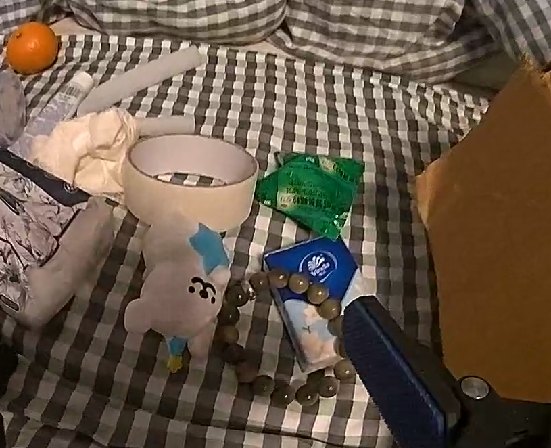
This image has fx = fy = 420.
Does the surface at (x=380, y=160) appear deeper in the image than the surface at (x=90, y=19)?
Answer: no
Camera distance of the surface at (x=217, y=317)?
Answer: 232 mm
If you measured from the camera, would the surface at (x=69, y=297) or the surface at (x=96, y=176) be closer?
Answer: the surface at (x=69, y=297)
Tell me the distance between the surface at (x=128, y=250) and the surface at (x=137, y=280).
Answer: 21 mm
